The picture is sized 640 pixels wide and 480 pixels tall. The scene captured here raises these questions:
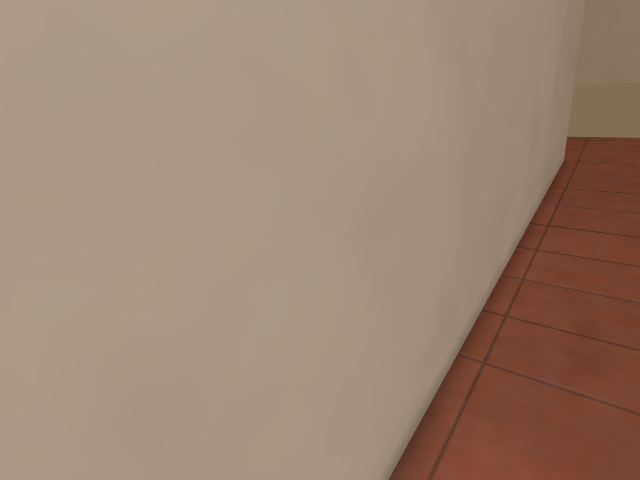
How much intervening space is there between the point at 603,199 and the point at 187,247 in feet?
4.574

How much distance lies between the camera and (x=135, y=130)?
0.651 feet

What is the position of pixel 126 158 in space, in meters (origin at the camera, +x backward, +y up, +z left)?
(-0.197, 0.040, 0.095)

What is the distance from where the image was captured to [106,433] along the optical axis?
8.37 inches

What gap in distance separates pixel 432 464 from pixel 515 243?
0.667 metres

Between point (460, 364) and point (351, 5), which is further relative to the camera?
point (460, 364)

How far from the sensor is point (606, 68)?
2.706 m

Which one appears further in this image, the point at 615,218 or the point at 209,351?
the point at 615,218

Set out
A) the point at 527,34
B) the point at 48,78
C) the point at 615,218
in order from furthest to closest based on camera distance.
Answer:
the point at 615,218 → the point at 527,34 → the point at 48,78

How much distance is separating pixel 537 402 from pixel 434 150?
451mm

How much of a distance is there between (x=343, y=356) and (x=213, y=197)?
0.771 ft

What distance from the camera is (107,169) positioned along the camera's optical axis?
0.191 metres

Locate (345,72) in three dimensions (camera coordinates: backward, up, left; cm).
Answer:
(-33.0, 13.7, -2.1)

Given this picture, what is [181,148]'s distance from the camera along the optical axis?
0.220 meters

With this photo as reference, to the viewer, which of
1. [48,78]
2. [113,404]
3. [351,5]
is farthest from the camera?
[351,5]

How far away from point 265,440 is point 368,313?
169 millimetres

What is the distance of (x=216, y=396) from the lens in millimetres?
273

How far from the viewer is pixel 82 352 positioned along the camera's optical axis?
7.70 inches

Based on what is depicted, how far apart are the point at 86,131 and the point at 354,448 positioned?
0.431 m

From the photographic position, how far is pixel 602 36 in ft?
8.679

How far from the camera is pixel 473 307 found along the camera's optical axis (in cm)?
80.6

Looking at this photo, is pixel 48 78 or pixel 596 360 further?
pixel 596 360

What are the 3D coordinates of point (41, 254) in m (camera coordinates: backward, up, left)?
(-0.174, -0.006, 0.121)
